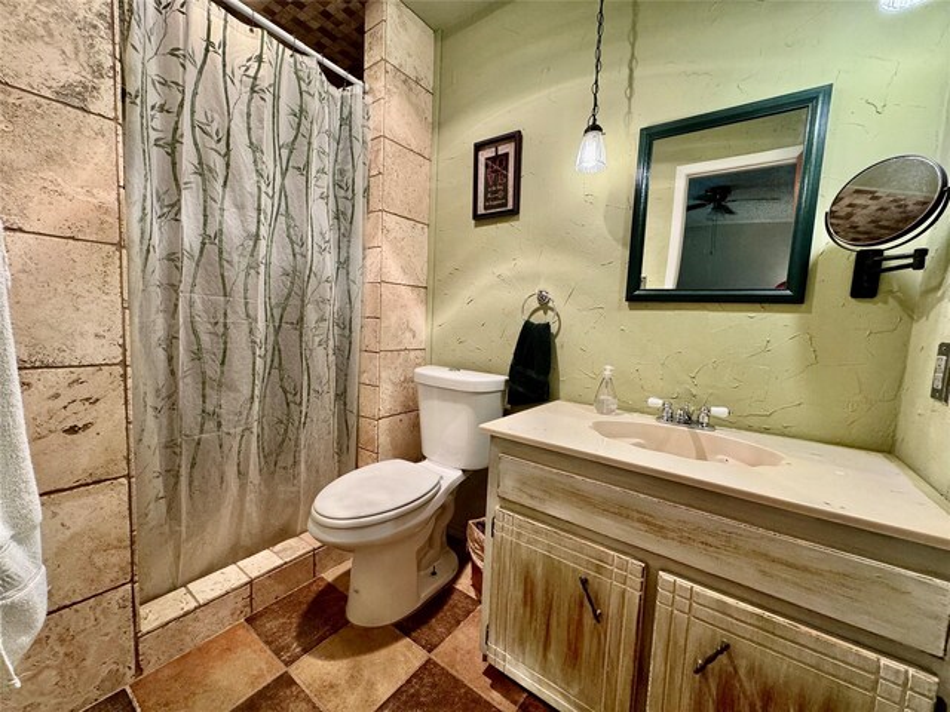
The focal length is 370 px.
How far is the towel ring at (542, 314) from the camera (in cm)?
146.0
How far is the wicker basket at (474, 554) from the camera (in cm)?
142.5
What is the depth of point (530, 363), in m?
1.40
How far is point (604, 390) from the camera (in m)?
1.23
